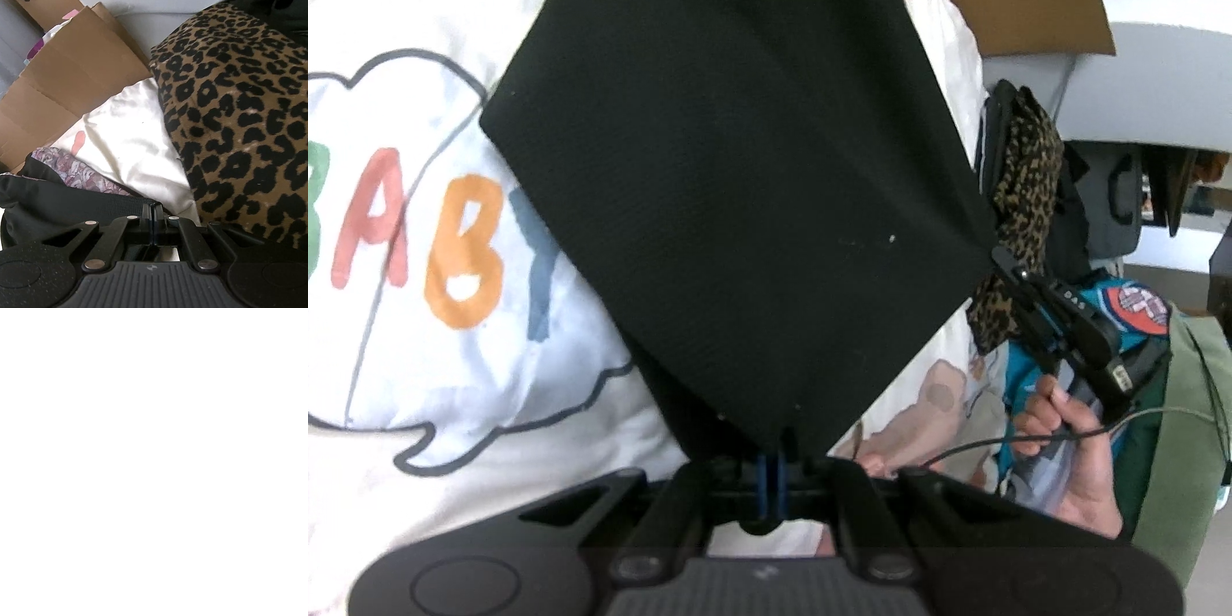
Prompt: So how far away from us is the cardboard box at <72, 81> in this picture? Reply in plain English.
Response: 37.7 cm from the camera.

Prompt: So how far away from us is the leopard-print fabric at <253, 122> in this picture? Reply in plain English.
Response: 14.1 cm from the camera.

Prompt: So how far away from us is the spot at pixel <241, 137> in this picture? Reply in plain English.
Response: 14.6 cm from the camera.

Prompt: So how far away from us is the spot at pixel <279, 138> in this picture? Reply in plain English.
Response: 12.8 cm from the camera.

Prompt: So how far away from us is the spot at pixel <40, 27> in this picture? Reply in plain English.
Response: 54.2 cm from the camera.

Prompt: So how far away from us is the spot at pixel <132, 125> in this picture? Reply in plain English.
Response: 31.0 cm from the camera.

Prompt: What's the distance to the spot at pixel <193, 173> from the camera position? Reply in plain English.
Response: That's 16.9 cm.

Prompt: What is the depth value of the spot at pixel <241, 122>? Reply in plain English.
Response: Maybe 14.7 cm.

